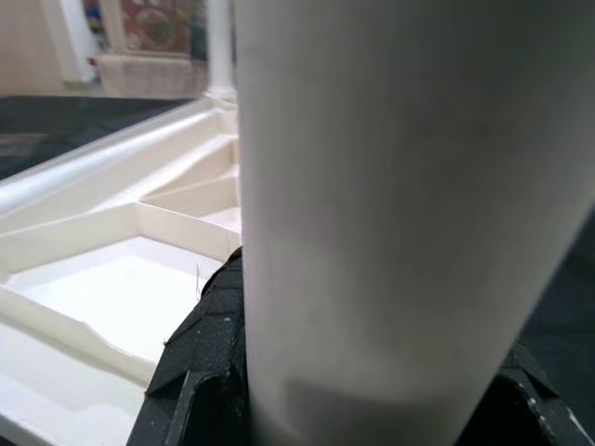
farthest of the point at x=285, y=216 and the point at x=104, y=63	the point at x=104, y=63
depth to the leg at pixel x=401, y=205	4.6 cm
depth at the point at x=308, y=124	4.5 cm
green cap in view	no
